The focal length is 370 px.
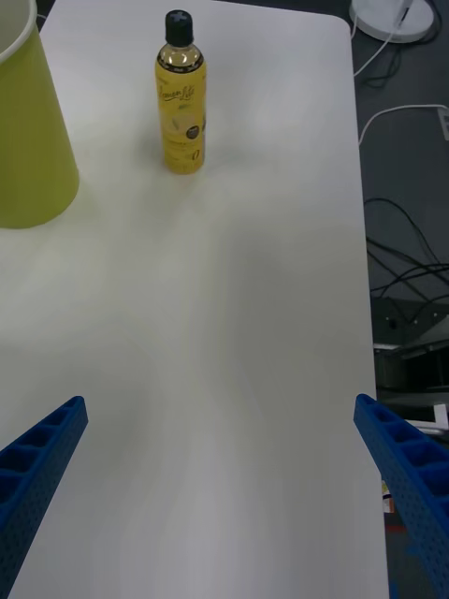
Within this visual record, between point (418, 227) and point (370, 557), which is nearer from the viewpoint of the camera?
point (370, 557)

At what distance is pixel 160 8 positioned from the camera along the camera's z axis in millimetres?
722

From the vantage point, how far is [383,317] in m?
1.179

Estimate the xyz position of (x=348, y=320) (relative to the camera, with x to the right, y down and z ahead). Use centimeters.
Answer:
(16.1, 2.4, 47.1)

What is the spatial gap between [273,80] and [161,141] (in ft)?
0.826

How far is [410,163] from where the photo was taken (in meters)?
1.694

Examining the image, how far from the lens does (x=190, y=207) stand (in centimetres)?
54.0

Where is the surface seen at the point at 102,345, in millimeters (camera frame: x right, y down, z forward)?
(-148, 55, 451)

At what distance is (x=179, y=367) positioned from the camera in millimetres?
443

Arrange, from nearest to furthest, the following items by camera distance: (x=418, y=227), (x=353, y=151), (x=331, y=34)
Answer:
(x=353, y=151), (x=331, y=34), (x=418, y=227)

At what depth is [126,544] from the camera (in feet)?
1.224

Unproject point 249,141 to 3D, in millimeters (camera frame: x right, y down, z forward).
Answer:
(43, -261, 598)

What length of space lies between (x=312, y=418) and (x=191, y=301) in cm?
20.5

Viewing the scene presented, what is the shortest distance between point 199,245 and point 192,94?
18.7cm

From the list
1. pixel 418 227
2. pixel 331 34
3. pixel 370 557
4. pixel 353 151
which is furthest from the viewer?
pixel 418 227

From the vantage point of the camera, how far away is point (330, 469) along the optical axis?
40.2 centimetres

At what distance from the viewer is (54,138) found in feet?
1.453

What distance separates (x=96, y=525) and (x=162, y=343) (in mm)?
204

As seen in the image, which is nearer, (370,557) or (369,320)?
(370,557)

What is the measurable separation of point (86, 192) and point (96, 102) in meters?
0.196

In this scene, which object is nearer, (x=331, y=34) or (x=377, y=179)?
(x=331, y=34)

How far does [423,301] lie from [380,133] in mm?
954

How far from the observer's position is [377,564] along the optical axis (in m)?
0.373
